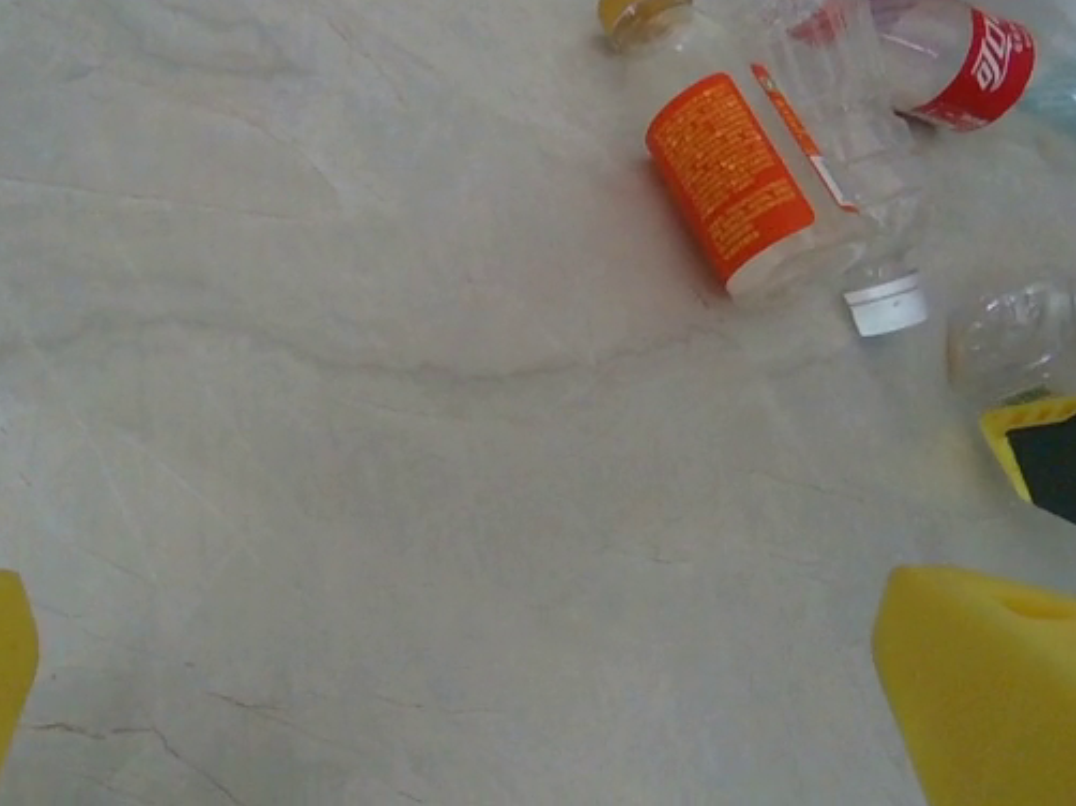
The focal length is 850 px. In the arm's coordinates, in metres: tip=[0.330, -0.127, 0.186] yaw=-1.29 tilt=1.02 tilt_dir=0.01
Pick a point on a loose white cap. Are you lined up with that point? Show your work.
Loose white cap: pixel (884, 301)
Going straight down, the gripper lands at: (201, 703)
Gap right in the picture ≈ 0.263 m
Gap up in the picture ≈ 0.162 m
Picture right, in the arm's axes = (cos(yaw), sin(yaw)) = (cos(-1.29), sin(-1.29)) = (0.277, -0.961)
Picture up, in the arm's axes = (-sin(yaw), cos(yaw)) = (0.961, 0.277)
Move = gap right × picture right + gap up × picture up = 0.263 × (0.277, -0.961) + 0.162 × (0.961, 0.277) = (0.229, -0.208) m
Goal = tip + move = (0.330, -0.127) + (0.229, -0.208) = (0.559, -0.335) m
Length of the move = √(0.229² + (-0.208)²) = 0.309 m
Lined up (within 0.02 m)? 0.309 ≥ 0.02, so no
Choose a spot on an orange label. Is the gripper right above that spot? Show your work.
Orange label: pixel (731, 178)
Going straight down, the gripper lands at: (201, 703)
Gap right in the picture ≈ 0.168 m
Gap up in the picture ≈ 0.186 m
Picture right, in the arm's axes = (cos(yaw), sin(yaw)) = (cos(-1.29), sin(-1.29)) = (0.277, -0.961)
Picture up, in the arm's axes = (-sin(yaw), cos(yaw)) = (0.961, 0.277)
Move = gap right × picture right + gap up × picture up = 0.168 × (0.277, -0.961) + 0.186 × (0.961, 0.277) = (0.225, -0.110) m
Goal = tip + move = (0.330, -0.127) + (0.225, -0.110) = (0.555, -0.237) m
Length of the move = √(0.225² + (-0.110)²) = 0.250 m
Lined up (within 0.02 m)? 0.250 ≥ 0.02, so no
